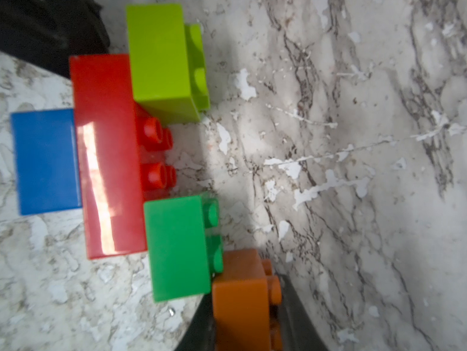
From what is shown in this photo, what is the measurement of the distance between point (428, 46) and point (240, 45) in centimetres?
10.9

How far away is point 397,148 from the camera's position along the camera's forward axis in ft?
0.350

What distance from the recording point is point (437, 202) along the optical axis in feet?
0.352

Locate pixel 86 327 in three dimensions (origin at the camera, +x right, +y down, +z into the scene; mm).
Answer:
(-68, 66, 97)

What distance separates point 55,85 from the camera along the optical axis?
99 mm

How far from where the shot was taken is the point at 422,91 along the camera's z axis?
0.355ft

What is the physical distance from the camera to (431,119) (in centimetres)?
10.8

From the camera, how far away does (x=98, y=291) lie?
0.321 ft

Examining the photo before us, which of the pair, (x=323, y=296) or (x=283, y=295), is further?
(x=323, y=296)

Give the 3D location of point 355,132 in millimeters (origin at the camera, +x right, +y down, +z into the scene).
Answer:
(67, -22, 106)

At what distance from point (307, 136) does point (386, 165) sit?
1.87 inches

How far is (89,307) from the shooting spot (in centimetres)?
9.8

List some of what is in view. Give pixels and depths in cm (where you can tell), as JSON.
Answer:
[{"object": "blue brick", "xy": [46, 160], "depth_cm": 7.4}, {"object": "orange brick", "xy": [241, 303], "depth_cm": 7.1}, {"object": "lime brick", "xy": [160, 58]}, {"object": "green brick", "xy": [177, 248]}, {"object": "long red brick", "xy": [105, 156]}]

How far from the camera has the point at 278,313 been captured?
0.077 meters

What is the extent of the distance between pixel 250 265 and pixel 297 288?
0.122 feet

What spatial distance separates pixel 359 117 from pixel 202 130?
0.278ft

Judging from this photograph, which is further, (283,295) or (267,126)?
(267,126)
